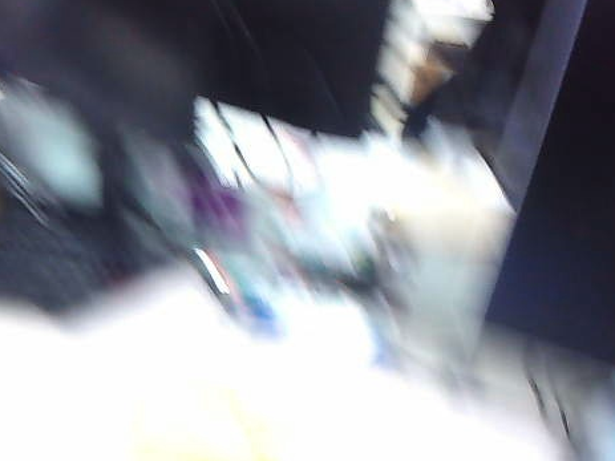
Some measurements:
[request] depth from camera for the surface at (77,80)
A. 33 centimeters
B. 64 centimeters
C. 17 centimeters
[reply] B
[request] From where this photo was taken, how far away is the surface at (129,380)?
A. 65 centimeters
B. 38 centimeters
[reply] A
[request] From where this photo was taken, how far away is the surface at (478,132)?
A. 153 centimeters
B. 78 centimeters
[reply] B
